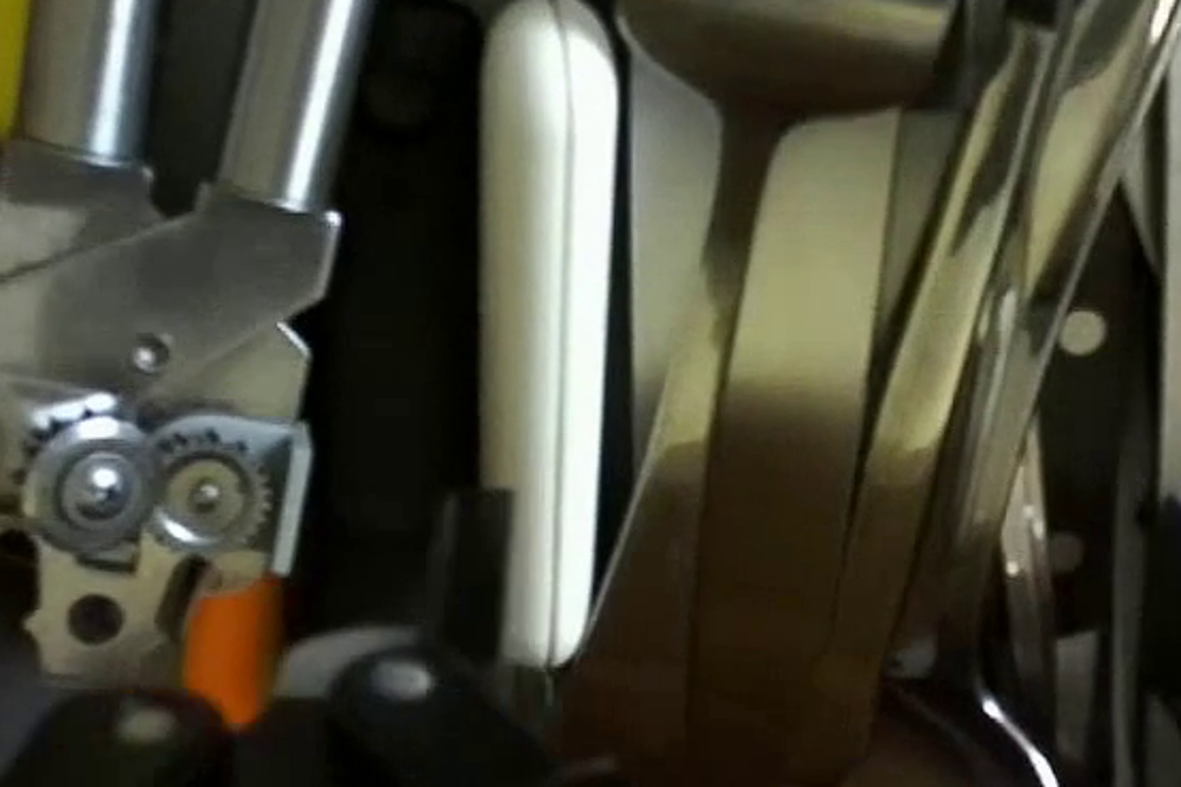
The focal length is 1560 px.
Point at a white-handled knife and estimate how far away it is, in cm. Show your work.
Pixel: (553, 293)
Endpoints: (480, 327), (615, 327)
Size in pixels = 615 - 480 = 135 px
Real size ~ 2.0 cm
Depth = focal length * real size / size in pixels = 1560 * 2.0 / 135 = 23.1 cm
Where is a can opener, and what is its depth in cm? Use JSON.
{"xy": [146, 293], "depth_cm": 22.8}
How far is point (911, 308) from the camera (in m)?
0.227
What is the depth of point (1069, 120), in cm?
21.4
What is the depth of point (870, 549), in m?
0.241
